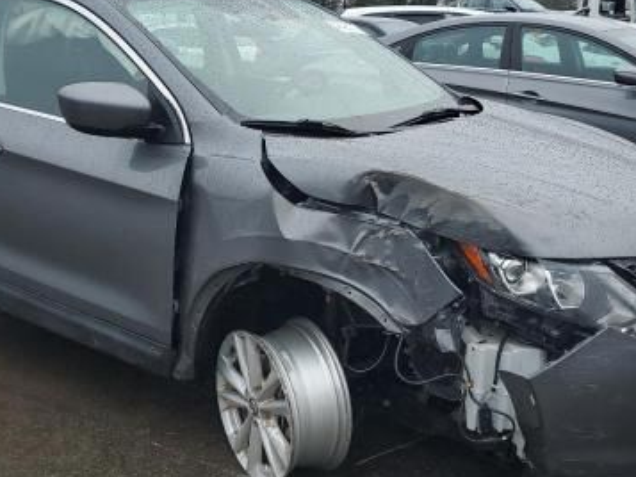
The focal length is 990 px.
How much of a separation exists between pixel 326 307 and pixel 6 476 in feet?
4.06

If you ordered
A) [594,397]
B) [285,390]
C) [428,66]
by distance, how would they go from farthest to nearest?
[428,66], [285,390], [594,397]

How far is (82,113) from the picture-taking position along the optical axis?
3177 millimetres

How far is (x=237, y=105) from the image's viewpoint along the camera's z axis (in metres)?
3.34

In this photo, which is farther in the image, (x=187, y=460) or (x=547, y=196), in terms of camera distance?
(x=187, y=460)

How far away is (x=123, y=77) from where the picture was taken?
347cm

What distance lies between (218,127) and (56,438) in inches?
51.9

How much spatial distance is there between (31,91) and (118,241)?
80 centimetres

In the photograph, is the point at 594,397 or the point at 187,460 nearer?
the point at 594,397

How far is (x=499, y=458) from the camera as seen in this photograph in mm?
3053

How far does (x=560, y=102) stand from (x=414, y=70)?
3337 millimetres

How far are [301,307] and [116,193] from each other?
74 centimetres

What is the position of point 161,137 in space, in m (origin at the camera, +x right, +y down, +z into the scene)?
(-0.52, -0.33, 3.28)

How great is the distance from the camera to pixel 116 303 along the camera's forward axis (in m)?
3.46

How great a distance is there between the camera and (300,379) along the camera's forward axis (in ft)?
9.89

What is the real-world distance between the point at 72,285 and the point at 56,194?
0.34 meters

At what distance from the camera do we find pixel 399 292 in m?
2.75

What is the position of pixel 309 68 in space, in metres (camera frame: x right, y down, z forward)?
(-0.04, -0.64, 3.77)

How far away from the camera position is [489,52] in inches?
308

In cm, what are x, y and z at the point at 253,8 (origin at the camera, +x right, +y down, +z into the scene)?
(-26, -94, 406)

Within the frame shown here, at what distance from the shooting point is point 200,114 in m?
3.27

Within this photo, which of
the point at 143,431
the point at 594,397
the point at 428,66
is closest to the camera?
the point at 594,397

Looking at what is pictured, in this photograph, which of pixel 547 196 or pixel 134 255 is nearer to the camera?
pixel 547 196
